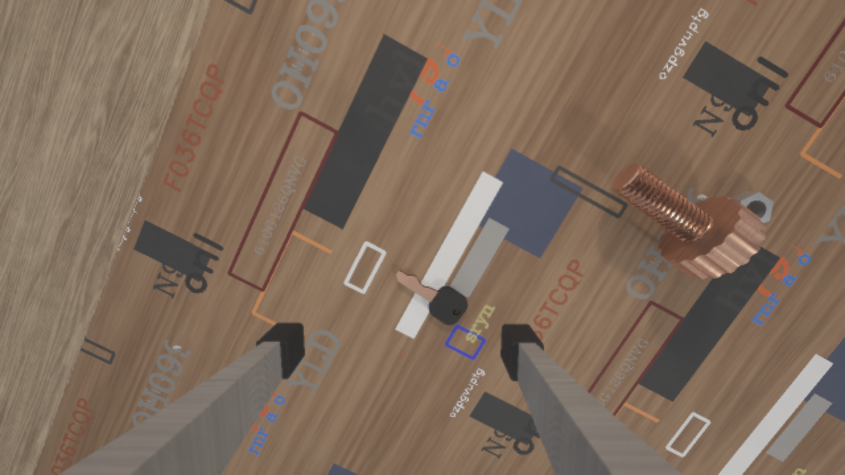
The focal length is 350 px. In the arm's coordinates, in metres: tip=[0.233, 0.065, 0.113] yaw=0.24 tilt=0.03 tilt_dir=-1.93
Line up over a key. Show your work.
Key: at (437, 298)
Where the gripper would land: (411, 289)
Gap right in the image ≈ 0.014 m
Gap up in the image ≈ -0.006 m
Image right, in the arm's axes = (cos(yaw), sin(yaw)) = (cos(0.24), sin(0.24)) = (0.971, 0.238)
Image up, in the arm's axes = (-sin(yaw), cos(yaw)) = (-0.238, 0.971)
Move = gap right · image right + gap up · image up = 0.014 · (0.971, 0.238) + (-0.006) · (-0.238, 0.971) = (0.015, -0.002) m
Goal = tip + move = (0.233, 0.065) + (0.015, -0.002) = (0.248, 0.063) m
Length of the move = √(0.015² + (-0.002)²) = 0.015 m
Already lined up (within 0.02 m)? 0.015 < 0.02, so yes
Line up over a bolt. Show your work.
Bolt: at (695, 230)
Where the gripper would land: (411, 289)
Gap right in the image ≈ 0.132 m
Gap up in the image ≈ 0.037 m
Image right, in the arm's axes = (cos(yaw), sin(yaw)) = (cos(0.24), sin(0.24)) = (0.971, 0.238)
Image up, in the arm's axes = (-sin(yaw), cos(yaw)) = (-0.238, 0.971)
Move = gap right · image right + gap up · image up = 0.132 · (0.971, 0.238) + 0.037 · (-0.238, 0.971) = (0.119, 0.067) m
Goal = tip + move = (0.233, 0.065) + (0.119, 0.067) = (0.352, 0.132) m
Length of the move = √(0.119² + 0.067²) = 0.137 m
Already lined up (within 0.02 m)? 0.137 ≥ 0.02, so no
